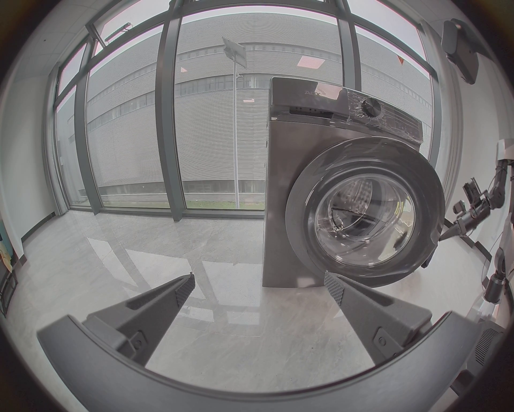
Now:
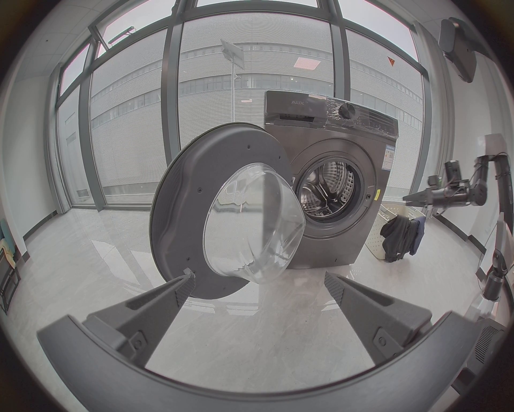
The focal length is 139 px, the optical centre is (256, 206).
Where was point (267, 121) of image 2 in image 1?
[273, 116]
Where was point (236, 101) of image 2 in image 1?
[238, 101]
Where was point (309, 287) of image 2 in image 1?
[316, 309]
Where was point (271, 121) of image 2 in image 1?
[279, 115]
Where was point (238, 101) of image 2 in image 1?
[241, 101]
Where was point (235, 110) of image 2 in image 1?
[237, 110]
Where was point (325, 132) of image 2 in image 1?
[346, 132]
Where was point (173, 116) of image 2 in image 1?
[169, 114]
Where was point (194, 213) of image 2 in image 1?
moved
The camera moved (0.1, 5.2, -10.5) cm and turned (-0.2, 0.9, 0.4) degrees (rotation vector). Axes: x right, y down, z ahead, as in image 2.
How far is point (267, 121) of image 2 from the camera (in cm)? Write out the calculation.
Same point in image 1: (273, 116)
Lens distortion: too large to triangulate
Depth ≈ 42.9 cm
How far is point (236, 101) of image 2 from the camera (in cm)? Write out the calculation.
Same point in image 1: (238, 101)
Lens distortion: too large to triangulate
Depth ≈ 98.7 cm
